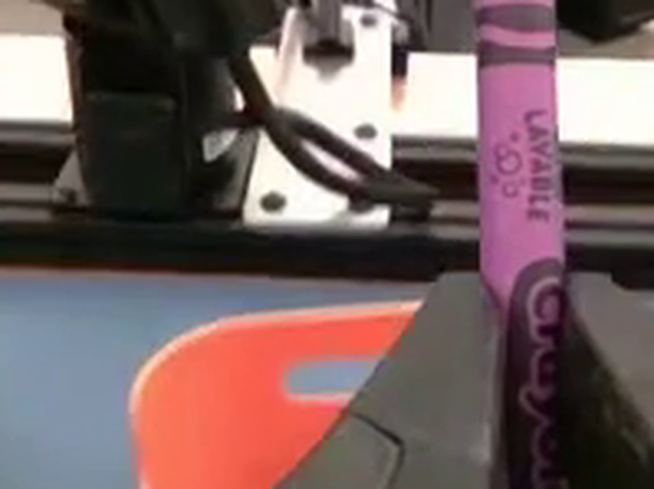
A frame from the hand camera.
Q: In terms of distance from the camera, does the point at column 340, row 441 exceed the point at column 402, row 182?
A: no
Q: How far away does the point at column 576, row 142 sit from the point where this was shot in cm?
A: about 42.7 centimeters
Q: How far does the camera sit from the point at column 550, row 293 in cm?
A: about 9.9 centimeters
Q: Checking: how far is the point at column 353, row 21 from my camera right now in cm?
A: about 51.3 centimeters
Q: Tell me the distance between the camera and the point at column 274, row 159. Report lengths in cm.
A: about 39.0 centimeters
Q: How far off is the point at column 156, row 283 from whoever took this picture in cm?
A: about 37.4 centimeters
